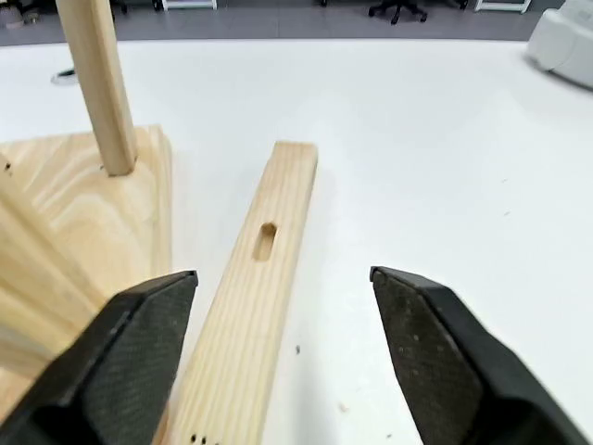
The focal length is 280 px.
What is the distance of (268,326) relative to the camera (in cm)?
13.0

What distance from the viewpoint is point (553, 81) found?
32.1 cm

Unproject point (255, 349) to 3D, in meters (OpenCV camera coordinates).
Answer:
(-0.016, 0.045, 0.124)

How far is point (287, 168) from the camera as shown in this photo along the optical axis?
196mm

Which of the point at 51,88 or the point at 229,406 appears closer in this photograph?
the point at 229,406

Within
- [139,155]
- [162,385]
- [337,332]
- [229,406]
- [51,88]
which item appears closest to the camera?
[162,385]

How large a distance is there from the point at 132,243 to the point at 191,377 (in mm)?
96

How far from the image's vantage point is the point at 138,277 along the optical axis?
159 millimetres

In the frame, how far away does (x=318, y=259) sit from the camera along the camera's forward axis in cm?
18.3

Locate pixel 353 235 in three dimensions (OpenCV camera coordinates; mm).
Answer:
(43, -8, 194)

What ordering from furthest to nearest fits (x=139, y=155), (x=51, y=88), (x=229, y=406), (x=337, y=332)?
(x=51, y=88), (x=139, y=155), (x=337, y=332), (x=229, y=406)

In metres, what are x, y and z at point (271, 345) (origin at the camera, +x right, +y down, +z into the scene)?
(-0.009, 0.044, 0.126)

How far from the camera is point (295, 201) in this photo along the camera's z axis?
0.177 metres

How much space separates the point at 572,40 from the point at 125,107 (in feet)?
1.577

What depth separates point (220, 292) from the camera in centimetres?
14.2

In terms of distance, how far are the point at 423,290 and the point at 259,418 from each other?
0.272 feet

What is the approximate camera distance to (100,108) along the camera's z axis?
0.173m

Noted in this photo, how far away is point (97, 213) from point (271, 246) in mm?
120

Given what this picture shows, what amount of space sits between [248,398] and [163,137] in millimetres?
219

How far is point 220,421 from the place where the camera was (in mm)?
109

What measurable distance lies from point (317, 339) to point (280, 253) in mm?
51

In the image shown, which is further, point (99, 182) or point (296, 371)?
point (99, 182)

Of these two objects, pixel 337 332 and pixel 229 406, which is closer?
pixel 229 406
